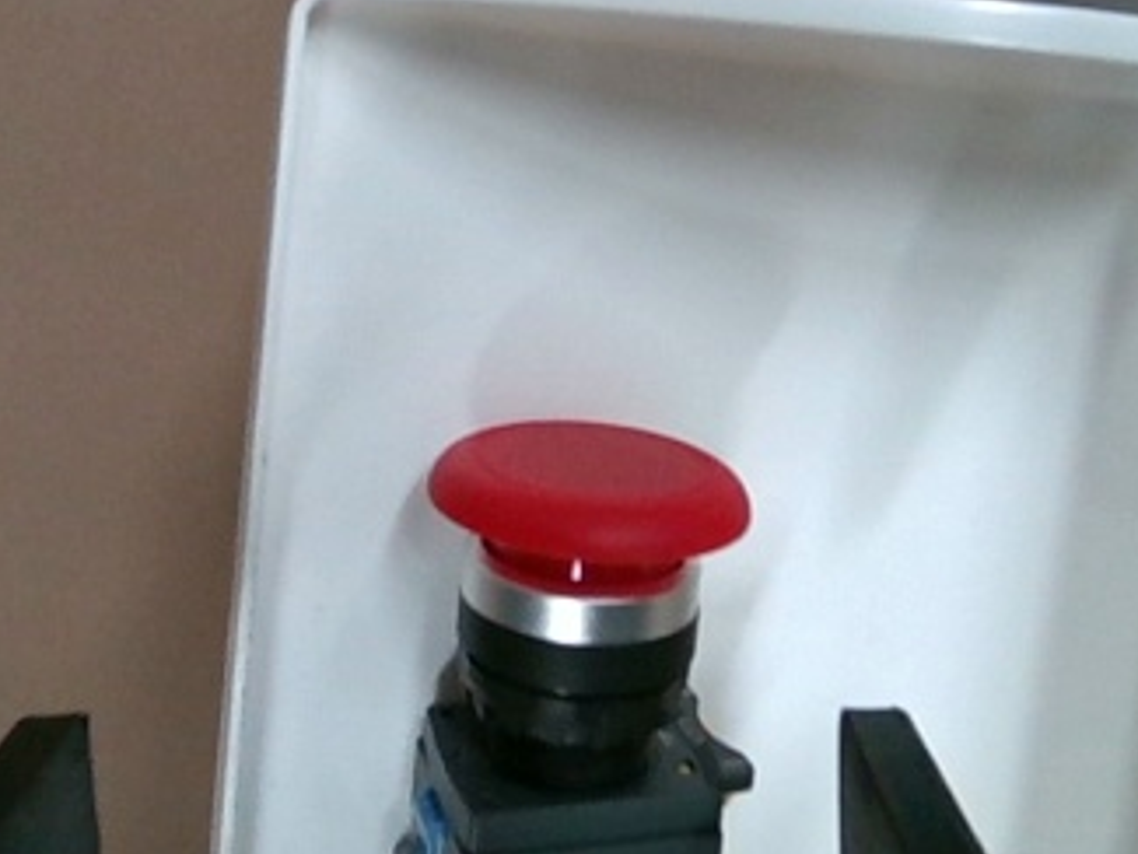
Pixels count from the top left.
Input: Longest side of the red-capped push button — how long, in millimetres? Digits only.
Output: 37
